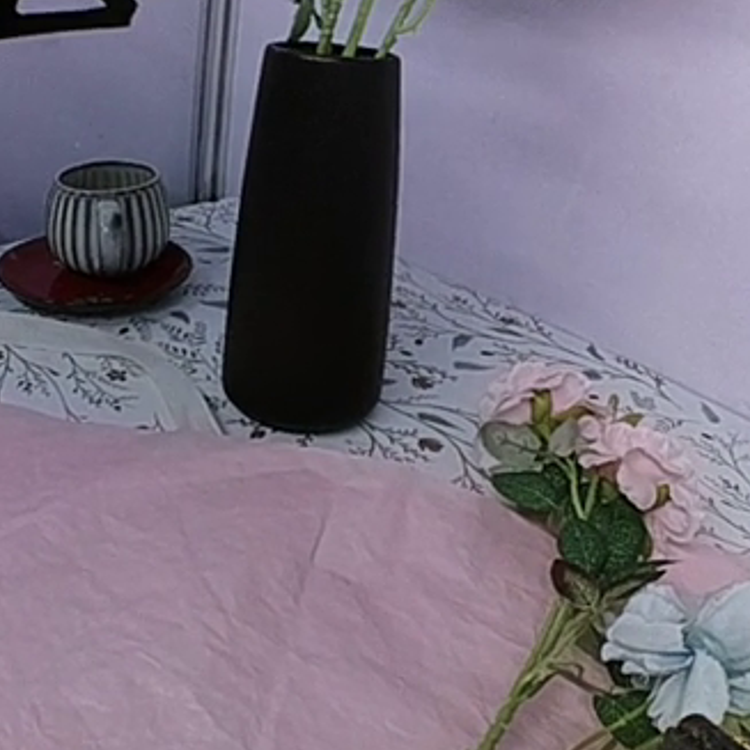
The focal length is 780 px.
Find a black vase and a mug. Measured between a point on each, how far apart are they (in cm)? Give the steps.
Black vase: pixel (319, 193), depth ≈ 38.8 cm
Mug: pixel (106, 205), depth ≈ 55.0 cm
Difference across the image ≈ 15.9 cm
Depth difference = 55.0 − 38.8 = 16.2 cm
Distance = √(difference across the image² + depth difference²) = √(15.9² + 16.2²) = 22.7 cm
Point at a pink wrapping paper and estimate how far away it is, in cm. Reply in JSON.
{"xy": [228, 657], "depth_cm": 30.1}
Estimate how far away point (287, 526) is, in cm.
36.9
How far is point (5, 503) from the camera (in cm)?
36.8
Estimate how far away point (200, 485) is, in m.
0.389
